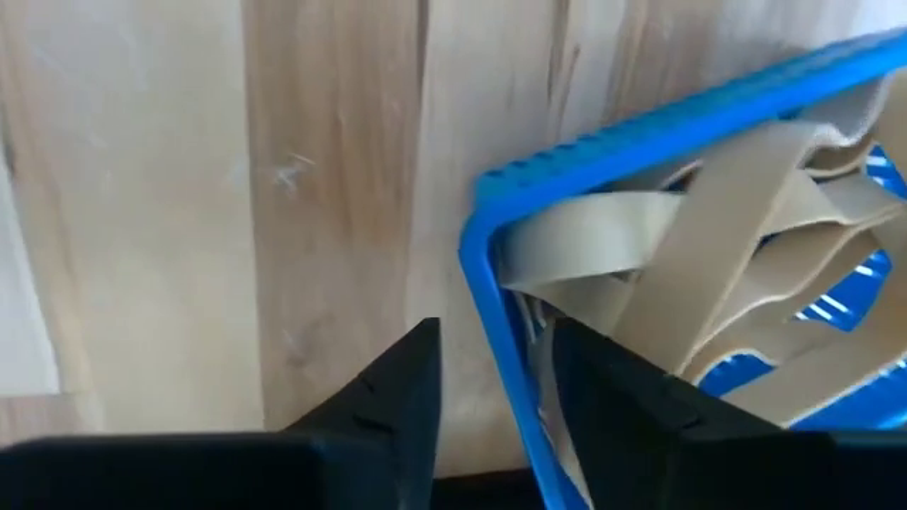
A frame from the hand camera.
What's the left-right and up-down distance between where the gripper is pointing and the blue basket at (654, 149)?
2.9 centimetres right and 4.3 centimetres up.
